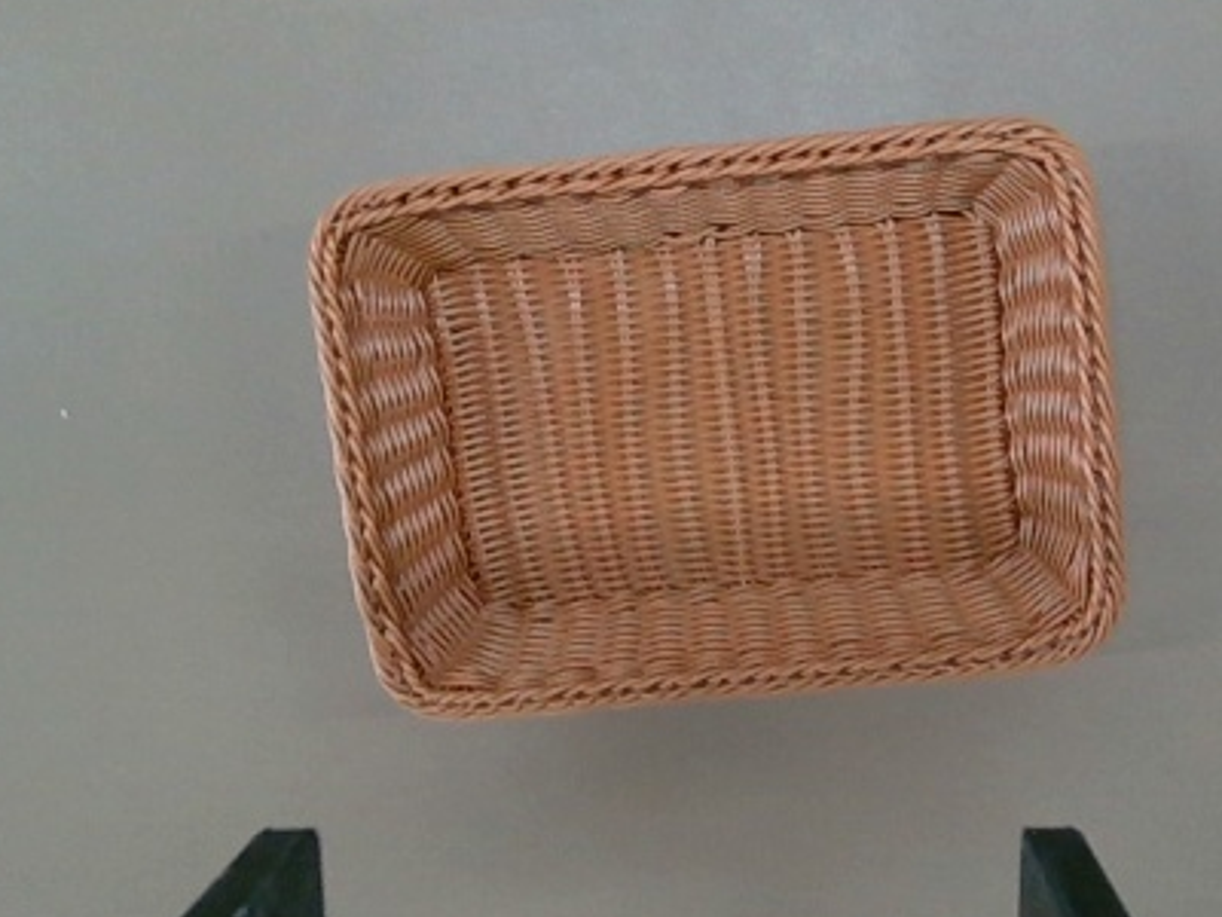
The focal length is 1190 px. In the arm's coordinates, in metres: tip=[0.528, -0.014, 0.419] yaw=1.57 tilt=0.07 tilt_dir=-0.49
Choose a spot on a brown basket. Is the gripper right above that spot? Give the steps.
Brown basket: pixel (734, 417)
Going straight down, the gripper lands at: (757, 405)
Error right in the picture ~ -0.011 m
Error up in the picture ~ -0.006 m
Picture right, in the arm's axes = (cos(yaw), sin(yaw)) = (cos(1.57), sin(1.57)) = (0.001, 1.000)
Picture up, in the arm's axes = (-sin(yaw), cos(yaw)) = (-1.000, 0.001)
Move = error right * picture right + error up * picture up = -0.011 * (0.001, 1.000) + (-0.006) * (-1.000, 0.001) = (0.006, -0.011) m
New position = tip + move = (0.528, -0.014) + (0.006, -0.011) = (0.534, -0.025) m
Length of the move = sqrt(0.006**2 + (-0.011)**2) = 0.013 m
Lined up (within 0.02 m)? 0.013 < 0.02, so yes
